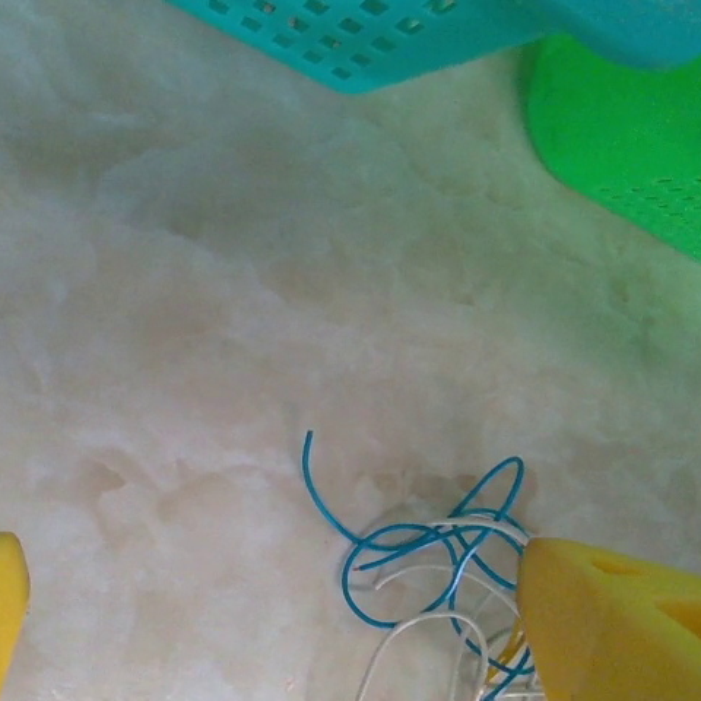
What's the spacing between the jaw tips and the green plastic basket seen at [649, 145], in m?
roughly 0.184m
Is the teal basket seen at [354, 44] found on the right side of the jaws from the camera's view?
yes
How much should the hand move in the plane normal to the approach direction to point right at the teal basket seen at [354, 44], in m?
The gripper should go 0.023m to the right and 0.080m up.
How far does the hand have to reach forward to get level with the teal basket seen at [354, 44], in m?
Estimated 0.114m.
